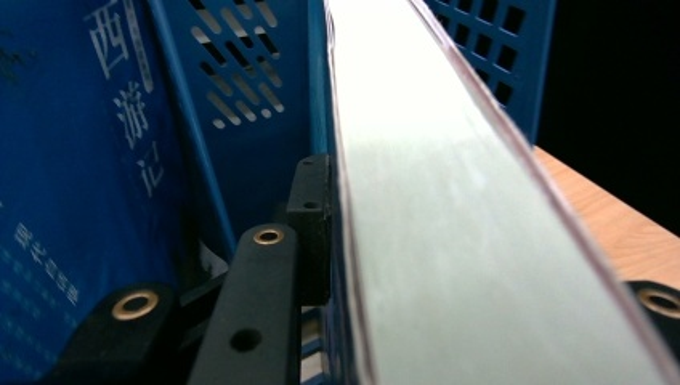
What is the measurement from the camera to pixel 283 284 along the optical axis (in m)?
0.063

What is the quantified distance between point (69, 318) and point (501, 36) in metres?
0.222

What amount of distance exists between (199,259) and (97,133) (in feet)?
0.510

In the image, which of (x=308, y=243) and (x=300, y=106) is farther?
(x=300, y=106)

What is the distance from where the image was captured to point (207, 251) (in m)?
0.281

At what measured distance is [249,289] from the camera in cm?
6.1

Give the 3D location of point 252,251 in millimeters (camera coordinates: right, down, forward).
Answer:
(-18, 12, 72)

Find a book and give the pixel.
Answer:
(433, 223)

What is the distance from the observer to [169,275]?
198 millimetres

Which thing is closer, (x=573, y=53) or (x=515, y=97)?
(x=515, y=97)

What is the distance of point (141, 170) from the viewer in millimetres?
170

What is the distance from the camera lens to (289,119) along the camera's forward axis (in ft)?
0.825

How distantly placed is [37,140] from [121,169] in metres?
0.055

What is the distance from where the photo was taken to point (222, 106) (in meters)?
0.226

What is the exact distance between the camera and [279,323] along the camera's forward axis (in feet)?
0.178

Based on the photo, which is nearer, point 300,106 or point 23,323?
point 23,323

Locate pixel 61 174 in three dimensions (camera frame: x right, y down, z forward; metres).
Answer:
(-0.084, -0.006, 0.105)

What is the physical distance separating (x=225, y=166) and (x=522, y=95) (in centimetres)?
19.6
